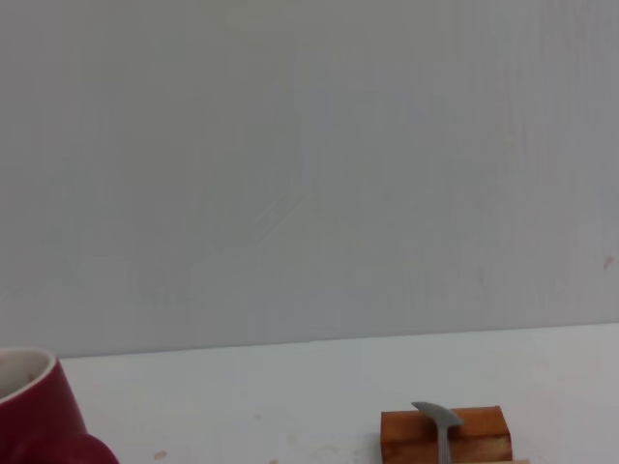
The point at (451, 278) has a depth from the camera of 17.5 inches.
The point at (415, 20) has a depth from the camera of 15.6 inches.
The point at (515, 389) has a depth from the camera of 13.9 inches.
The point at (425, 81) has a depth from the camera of 16.0 inches.
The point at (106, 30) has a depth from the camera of 16.5 inches.
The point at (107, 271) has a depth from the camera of 18.6 inches.
